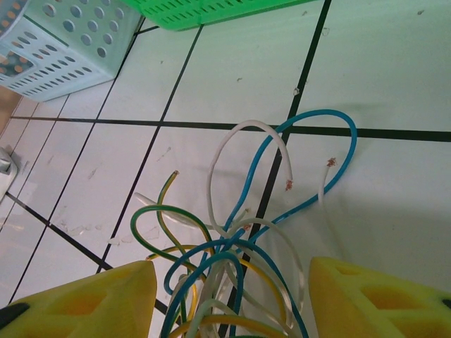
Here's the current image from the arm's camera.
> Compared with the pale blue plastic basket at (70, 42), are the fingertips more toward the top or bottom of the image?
Bottom.
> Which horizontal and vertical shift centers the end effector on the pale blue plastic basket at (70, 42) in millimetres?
130 millimeters left / 66 millimeters up.
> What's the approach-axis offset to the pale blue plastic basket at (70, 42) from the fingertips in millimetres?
~182 millimeters.
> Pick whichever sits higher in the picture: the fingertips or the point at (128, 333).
The fingertips.
